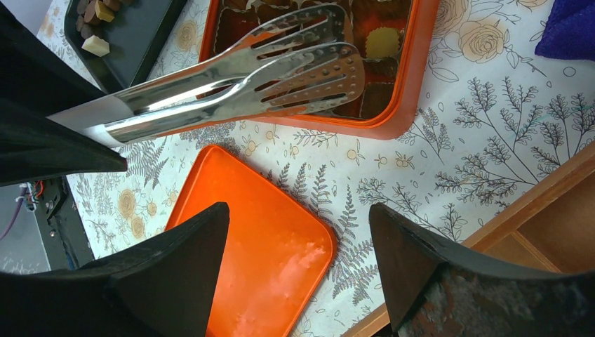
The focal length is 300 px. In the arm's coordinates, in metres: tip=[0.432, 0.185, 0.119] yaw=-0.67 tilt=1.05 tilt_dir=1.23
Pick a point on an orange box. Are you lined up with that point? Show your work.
Orange box: pixel (389, 124)
Spot straight below the gripper: (368, 205)
Error right in the image ≈ 0.029 m
Error up in the image ≈ 0.054 m
Image right, in the arm's axes = (cos(yaw), sin(yaw)) = (cos(-0.67), sin(-0.67)) = (0.784, -0.621)
Image up, in the arm's axes = (-sin(yaw), cos(yaw)) = (0.621, 0.784)
Move = error right × image right + error up × image up = 0.029 × (0.784, -0.621) + 0.054 × (0.621, 0.784) = (0.056, 0.024) m
Goal = tip + move = (0.432, 0.185) + (0.056, 0.024) = (0.488, 0.209) m
Length of the move = √(0.056² + 0.024²) = 0.061 m
Lined up (within 0.02 m)? 0.061 ≥ 0.02, so no
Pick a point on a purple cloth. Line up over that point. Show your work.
Purple cloth: pixel (567, 43)
Spot straight below the gripper: (368, 205)
Error right in the image ≈ 0.128 m
Error up in the image ≈ 0.095 m
Image right, in the arm's axes = (cos(yaw), sin(yaw)) = (cos(-0.67), sin(-0.67)) = (0.784, -0.621)
Image up, in the arm's axes = (-sin(yaw), cos(yaw)) = (0.621, 0.784)
Move = error right × image right + error up × image up = 0.128 × (0.784, -0.621) + 0.095 × (0.621, 0.784) = (0.159, -0.005) m
Goal = tip + move = (0.432, 0.185) + (0.159, -0.005) = (0.591, 0.180) m
Length of the move = √(0.159² + (-0.005)²) = 0.159 m
Lined up before the move (within 0.02 m)? 0.159 ≥ 0.02, so no
